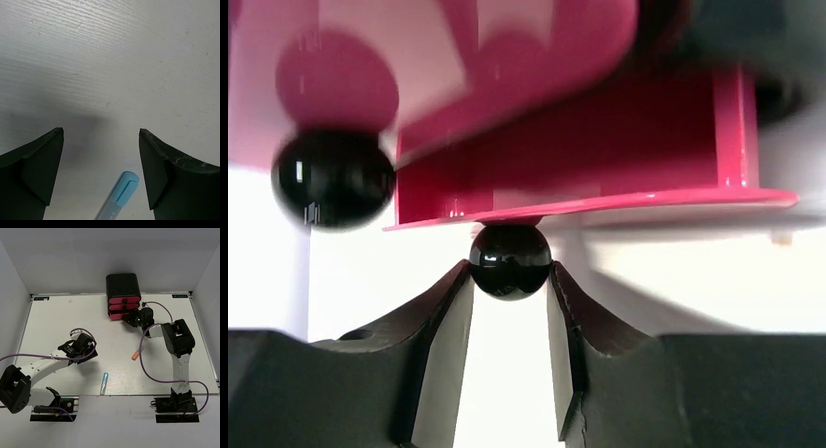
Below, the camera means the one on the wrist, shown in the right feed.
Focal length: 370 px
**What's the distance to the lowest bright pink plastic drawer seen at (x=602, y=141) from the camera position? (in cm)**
The lowest bright pink plastic drawer seen at (x=602, y=141) appears at a camera distance of 13.2 centimetres.

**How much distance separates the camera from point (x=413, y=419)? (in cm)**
The z-distance from the camera to point (x=413, y=419) is 7.0 centimetres.

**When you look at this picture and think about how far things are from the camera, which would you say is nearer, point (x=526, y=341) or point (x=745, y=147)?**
Comparing point (x=526, y=341) with point (x=745, y=147), the nearer to the camera is point (x=745, y=147).

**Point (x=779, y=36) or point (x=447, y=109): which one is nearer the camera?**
Weighing point (x=779, y=36) against point (x=447, y=109) for camera distance, the nearer is point (x=779, y=36).

